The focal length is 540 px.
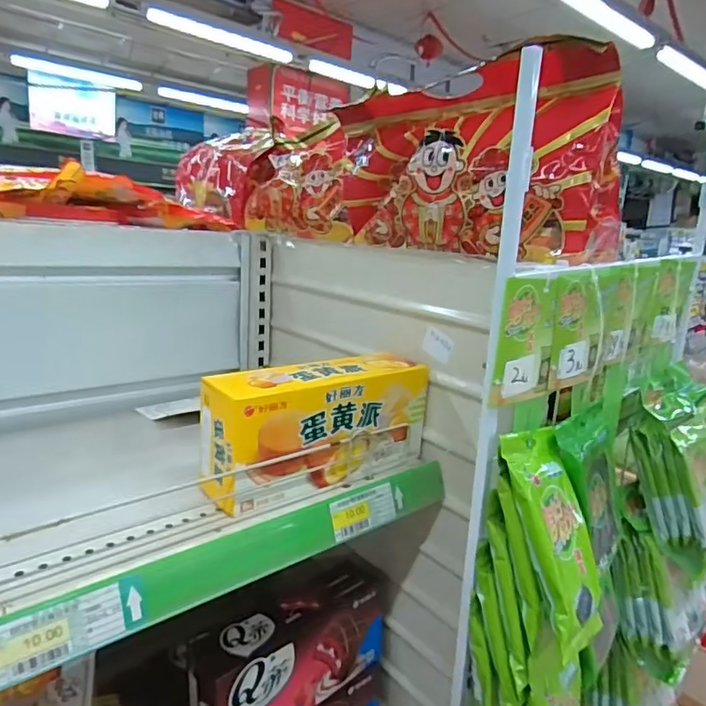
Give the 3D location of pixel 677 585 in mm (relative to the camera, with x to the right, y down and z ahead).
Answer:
(372, 267, 616)

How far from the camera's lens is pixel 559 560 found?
0.406 m

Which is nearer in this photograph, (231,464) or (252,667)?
(231,464)

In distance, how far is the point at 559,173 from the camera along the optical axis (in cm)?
46.2

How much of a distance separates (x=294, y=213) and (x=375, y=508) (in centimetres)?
41.5

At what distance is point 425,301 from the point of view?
0.579 metres

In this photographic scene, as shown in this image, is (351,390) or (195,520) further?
(351,390)

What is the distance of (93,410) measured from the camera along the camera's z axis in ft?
2.295

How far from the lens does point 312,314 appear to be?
2.512ft

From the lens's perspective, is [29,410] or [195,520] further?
[29,410]

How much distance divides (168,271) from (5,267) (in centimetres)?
19.0

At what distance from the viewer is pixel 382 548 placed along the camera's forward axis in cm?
67.9

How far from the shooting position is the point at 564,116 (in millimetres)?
477

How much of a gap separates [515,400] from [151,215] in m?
0.601

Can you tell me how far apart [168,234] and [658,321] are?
622 millimetres

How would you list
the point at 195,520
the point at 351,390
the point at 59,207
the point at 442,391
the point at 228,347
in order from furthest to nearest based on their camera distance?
the point at 228,347 → the point at 59,207 → the point at 442,391 → the point at 351,390 → the point at 195,520

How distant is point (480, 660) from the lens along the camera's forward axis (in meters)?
0.454

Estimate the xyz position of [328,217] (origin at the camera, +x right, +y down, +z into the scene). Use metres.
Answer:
(-0.032, -0.179, 0.711)

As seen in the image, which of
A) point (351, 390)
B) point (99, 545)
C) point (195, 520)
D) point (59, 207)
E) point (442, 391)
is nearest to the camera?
point (99, 545)

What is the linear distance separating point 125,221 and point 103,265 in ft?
0.317

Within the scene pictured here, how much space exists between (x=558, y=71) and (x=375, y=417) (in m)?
0.359

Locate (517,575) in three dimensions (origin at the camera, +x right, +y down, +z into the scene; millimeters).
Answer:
(128, 174, 420)

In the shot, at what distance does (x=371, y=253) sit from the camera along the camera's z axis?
634 millimetres
